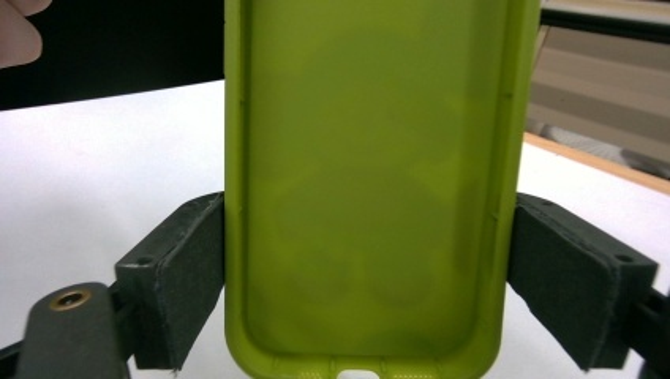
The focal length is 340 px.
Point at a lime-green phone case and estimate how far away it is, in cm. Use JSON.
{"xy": [378, 84], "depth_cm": 9.8}
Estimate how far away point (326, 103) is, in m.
0.096
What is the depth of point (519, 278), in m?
0.083
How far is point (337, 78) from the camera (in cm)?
9.8
